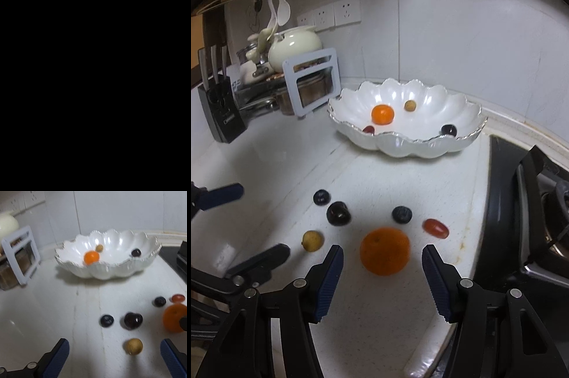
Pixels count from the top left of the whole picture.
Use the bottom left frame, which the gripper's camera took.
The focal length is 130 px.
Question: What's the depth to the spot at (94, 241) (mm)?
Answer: 437 mm

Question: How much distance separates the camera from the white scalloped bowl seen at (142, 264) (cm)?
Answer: 24.5 cm

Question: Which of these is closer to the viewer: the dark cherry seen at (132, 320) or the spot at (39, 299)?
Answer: the dark cherry seen at (132, 320)

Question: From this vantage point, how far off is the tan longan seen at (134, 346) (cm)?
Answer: 13.9 cm

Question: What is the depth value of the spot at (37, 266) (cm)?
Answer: 46.3 cm

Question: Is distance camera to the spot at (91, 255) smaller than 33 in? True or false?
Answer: true

